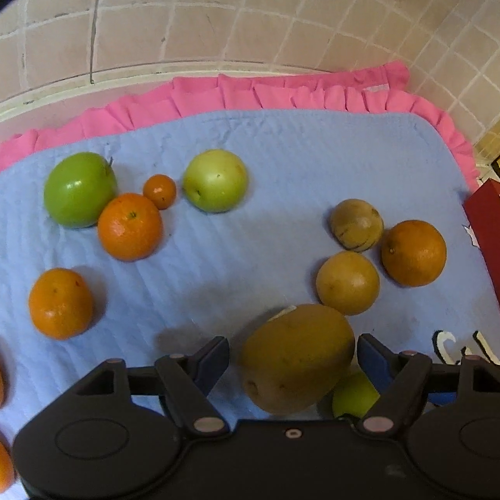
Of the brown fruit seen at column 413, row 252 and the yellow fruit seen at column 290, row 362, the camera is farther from the brown fruit.
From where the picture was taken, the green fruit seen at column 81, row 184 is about 13.4 cm away.
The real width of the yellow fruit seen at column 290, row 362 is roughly 6.2 cm.
